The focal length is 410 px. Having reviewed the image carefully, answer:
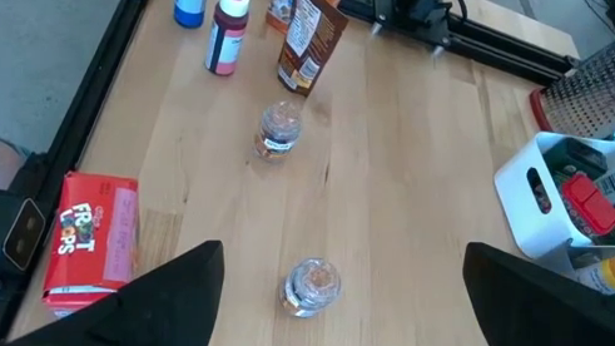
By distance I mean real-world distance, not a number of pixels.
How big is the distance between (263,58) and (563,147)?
1.242 feet

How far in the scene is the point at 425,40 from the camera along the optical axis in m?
0.616

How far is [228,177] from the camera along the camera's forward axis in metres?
0.407

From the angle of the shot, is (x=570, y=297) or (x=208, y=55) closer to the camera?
(x=570, y=297)

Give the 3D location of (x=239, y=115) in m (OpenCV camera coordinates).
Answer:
(-0.074, -0.062, 0.450)

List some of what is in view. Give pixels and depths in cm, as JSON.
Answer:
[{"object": "red cereal box", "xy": [90, 240], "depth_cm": 21.4}]

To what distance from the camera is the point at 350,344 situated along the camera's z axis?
361 millimetres

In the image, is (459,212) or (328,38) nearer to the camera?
(328,38)

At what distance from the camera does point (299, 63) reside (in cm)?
46.4

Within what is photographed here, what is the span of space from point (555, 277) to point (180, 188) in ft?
1.140

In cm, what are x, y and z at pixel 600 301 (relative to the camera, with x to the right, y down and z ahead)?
(5.2, 2.3, 7.0)

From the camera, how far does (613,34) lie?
119.05 inches

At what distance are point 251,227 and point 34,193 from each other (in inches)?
6.94

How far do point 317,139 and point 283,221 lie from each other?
0.376 ft

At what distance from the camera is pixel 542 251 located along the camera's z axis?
45.9 centimetres

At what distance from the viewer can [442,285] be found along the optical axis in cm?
42.5

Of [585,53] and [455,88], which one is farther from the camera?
[585,53]

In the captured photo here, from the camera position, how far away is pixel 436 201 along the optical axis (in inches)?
19.01
